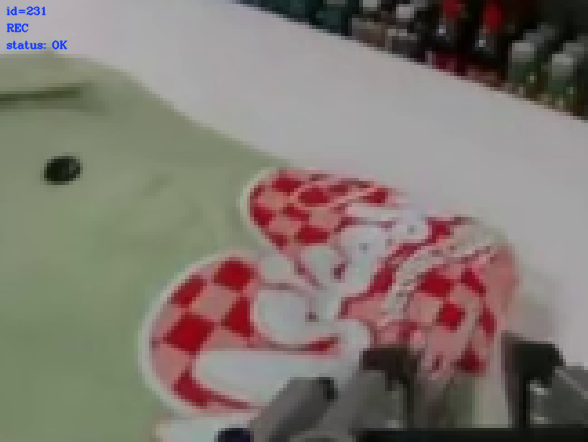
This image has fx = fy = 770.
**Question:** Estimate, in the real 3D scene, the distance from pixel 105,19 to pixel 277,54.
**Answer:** Approx. 4.9 inches

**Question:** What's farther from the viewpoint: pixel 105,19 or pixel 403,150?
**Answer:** Pixel 105,19

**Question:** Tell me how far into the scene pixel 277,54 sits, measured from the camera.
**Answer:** Approx. 20.4 inches

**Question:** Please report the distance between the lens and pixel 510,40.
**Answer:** Approx. 48.1 inches

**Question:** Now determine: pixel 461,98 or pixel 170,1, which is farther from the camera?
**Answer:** Pixel 170,1

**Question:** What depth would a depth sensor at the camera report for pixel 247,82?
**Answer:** Approx. 19.0 inches

